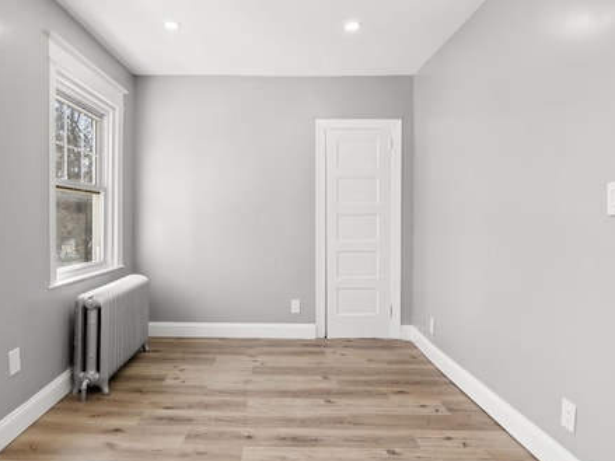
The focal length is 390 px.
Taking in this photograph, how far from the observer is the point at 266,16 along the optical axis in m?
2.54

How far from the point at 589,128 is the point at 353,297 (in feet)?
8.15

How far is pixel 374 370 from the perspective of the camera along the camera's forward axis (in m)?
3.14

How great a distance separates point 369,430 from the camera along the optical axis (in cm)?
225

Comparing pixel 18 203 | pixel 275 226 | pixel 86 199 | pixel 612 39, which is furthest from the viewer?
pixel 275 226

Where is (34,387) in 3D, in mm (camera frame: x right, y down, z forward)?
(-1573, 902, 2125)

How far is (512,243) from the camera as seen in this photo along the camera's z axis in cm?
230

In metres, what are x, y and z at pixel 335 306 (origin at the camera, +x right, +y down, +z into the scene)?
(0.25, 0.72, 3.86)

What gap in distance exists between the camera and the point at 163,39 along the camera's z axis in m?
2.83

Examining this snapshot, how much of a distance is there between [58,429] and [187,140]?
2.52m

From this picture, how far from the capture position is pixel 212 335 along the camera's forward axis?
3.73 m

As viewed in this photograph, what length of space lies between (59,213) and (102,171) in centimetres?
71

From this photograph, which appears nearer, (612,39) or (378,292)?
(612,39)

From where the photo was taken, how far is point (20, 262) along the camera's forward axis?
198 cm

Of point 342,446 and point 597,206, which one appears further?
point 342,446

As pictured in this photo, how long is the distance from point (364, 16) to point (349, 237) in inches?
75.1

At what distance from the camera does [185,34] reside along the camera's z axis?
2.76 meters

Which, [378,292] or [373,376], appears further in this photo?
[378,292]

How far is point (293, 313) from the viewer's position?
380 cm

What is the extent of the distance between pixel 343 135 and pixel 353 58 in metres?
0.71

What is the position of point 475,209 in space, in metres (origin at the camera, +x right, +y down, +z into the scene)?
(1.07, -0.14, 2.69)

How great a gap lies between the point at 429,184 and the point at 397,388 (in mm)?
1667

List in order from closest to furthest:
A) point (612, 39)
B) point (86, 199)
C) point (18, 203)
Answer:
point (612, 39)
point (18, 203)
point (86, 199)
